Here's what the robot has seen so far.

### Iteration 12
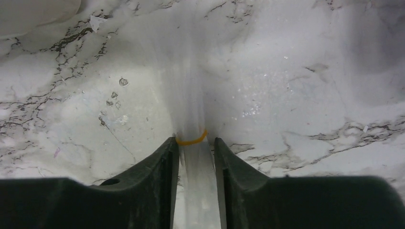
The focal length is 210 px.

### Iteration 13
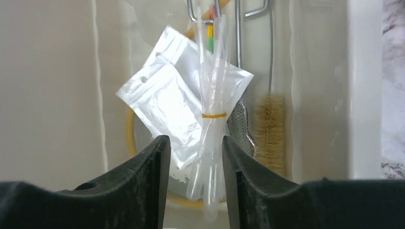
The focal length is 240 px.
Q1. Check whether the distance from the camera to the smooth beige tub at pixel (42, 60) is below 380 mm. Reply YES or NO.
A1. YES


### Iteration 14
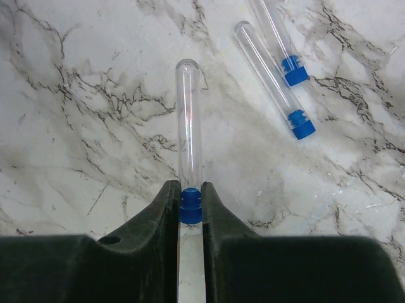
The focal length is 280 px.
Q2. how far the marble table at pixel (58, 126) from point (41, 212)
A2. ~67 mm

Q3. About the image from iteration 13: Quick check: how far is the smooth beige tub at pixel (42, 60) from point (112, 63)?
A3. ~76 mm

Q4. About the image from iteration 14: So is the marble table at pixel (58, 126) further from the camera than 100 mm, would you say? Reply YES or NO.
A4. YES

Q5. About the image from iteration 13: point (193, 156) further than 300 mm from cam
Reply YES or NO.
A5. NO

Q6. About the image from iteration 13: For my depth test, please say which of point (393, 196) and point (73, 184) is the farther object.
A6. Point (73, 184)

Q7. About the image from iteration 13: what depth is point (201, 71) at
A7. ~207 mm

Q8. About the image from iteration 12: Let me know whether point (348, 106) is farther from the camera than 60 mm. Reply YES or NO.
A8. YES

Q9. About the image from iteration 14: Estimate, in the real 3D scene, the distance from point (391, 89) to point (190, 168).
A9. ~139 mm

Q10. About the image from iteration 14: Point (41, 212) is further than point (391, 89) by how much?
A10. ~32 mm

